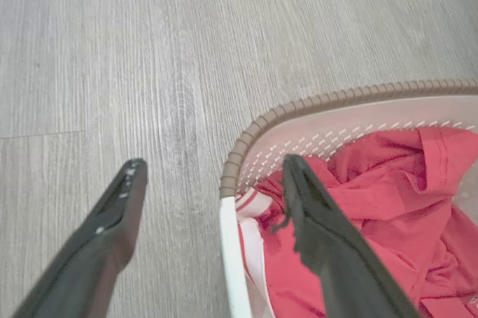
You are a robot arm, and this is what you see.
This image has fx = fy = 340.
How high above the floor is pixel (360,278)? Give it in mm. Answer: 284 mm
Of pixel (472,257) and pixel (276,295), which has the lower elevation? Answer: Pixel (472,257)
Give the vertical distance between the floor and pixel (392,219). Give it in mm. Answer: 70 mm
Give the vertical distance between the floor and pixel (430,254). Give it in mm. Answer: 65 mm
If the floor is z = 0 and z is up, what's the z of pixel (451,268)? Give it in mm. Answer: 54 mm
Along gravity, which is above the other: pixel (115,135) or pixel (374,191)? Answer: Pixel (374,191)
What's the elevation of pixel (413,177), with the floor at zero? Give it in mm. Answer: 98 mm
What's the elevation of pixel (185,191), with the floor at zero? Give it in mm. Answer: 0 mm
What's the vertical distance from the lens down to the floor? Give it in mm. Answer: 356 mm
